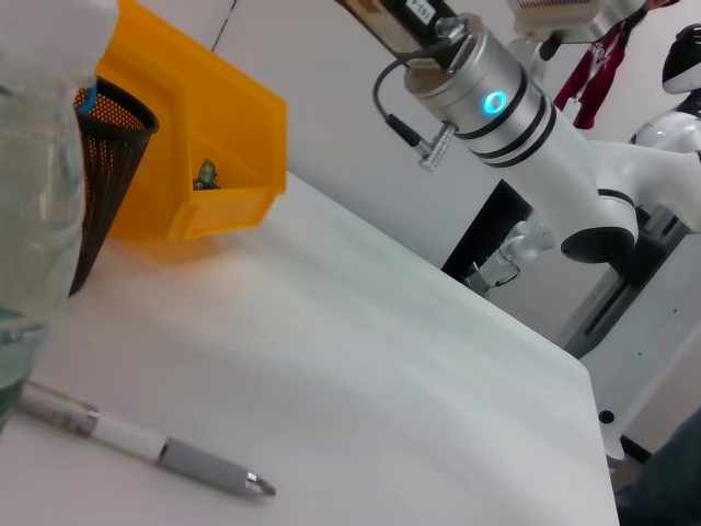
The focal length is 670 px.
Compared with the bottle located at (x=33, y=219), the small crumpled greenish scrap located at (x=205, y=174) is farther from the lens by 0.38 meters.
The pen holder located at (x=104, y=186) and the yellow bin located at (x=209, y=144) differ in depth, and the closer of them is the pen holder.
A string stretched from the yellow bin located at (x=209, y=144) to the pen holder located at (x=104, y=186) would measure 0.22 meters.
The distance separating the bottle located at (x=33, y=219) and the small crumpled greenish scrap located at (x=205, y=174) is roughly 0.38 meters.
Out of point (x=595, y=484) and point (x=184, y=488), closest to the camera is point (x=184, y=488).
